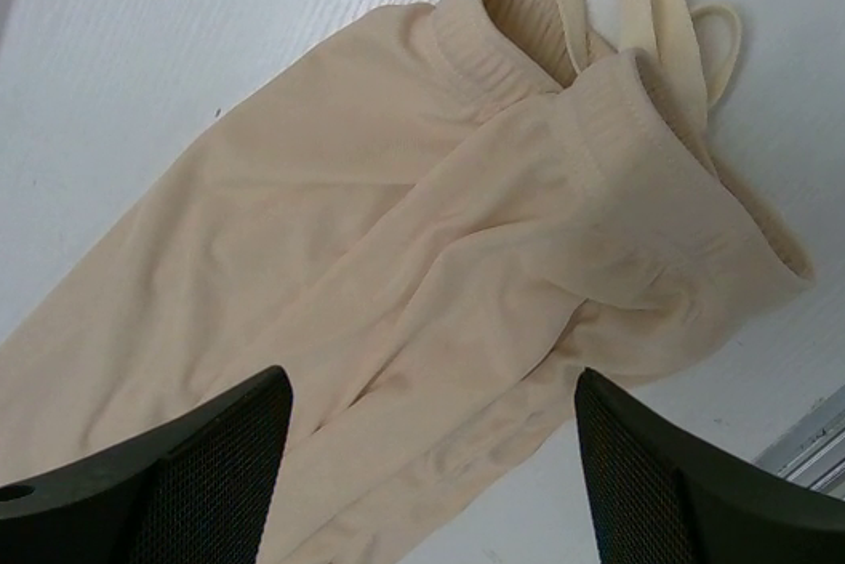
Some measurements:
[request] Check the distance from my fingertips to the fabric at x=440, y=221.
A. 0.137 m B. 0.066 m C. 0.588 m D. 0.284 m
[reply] A
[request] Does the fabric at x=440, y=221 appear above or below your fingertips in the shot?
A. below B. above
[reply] B
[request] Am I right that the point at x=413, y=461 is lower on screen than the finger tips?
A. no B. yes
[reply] B
